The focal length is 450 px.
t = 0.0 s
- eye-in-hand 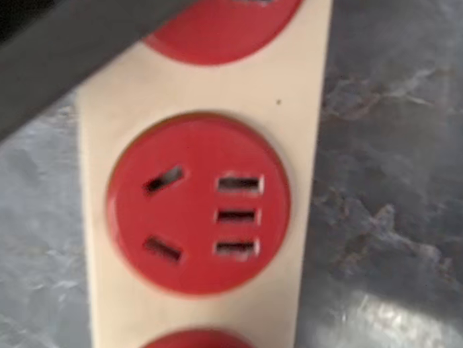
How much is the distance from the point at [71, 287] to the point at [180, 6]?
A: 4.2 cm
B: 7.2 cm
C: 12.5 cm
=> C: 12.5 cm
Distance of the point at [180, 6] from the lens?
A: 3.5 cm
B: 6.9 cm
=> B: 6.9 cm
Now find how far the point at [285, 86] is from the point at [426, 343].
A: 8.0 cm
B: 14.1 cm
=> A: 8.0 cm
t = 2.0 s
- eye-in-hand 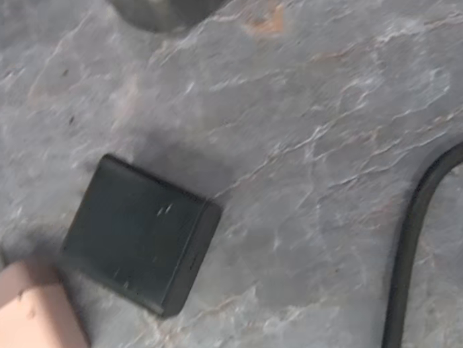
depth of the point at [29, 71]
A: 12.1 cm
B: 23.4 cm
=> B: 23.4 cm
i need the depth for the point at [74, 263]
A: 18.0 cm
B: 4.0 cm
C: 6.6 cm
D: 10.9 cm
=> A: 18.0 cm
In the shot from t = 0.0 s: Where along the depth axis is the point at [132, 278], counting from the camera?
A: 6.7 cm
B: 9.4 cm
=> B: 9.4 cm
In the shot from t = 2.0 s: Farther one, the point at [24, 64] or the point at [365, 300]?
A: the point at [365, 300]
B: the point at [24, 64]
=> B: the point at [24, 64]
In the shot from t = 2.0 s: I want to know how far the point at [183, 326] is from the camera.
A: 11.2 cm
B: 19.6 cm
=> B: 19.6 cm
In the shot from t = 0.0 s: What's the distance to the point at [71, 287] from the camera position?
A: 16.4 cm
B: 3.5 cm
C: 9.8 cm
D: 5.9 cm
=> A: 16.4 cm
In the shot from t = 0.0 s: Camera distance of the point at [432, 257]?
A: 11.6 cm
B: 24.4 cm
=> A: 11.6 cm
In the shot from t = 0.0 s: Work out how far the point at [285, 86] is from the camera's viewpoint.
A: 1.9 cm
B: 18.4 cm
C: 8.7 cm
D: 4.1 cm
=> C: 8.7 cm
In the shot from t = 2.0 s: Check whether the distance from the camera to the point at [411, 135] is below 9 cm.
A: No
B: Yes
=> A: No
